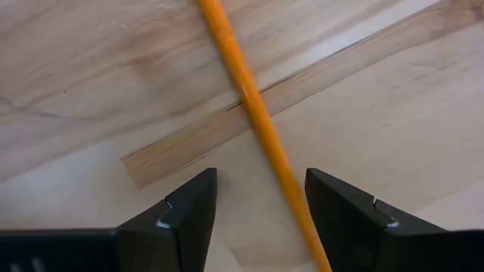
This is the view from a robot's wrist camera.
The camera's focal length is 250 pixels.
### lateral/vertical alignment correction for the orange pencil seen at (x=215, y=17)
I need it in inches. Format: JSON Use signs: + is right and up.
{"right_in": -0.8, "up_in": 2.7}

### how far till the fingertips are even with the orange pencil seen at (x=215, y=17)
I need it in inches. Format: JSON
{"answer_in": 0.5}

